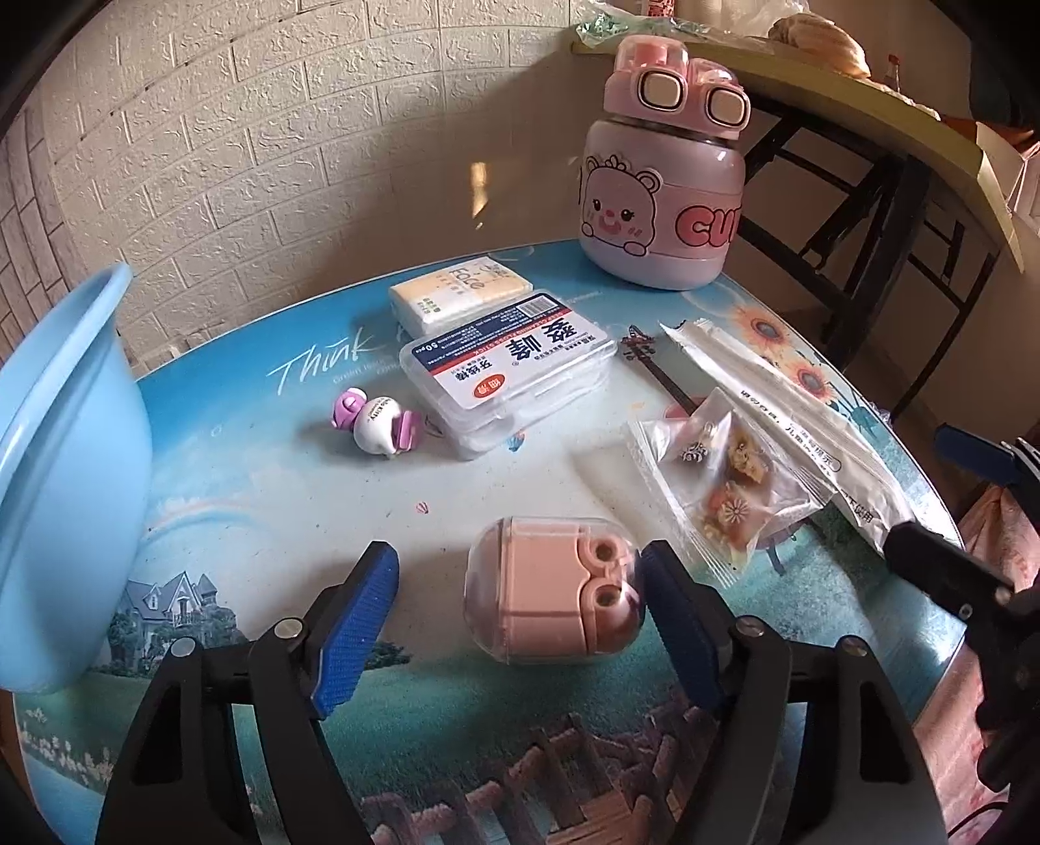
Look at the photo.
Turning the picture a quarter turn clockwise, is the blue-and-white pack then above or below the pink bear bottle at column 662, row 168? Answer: Above.
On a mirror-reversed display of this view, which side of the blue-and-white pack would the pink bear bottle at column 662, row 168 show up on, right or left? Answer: Left.
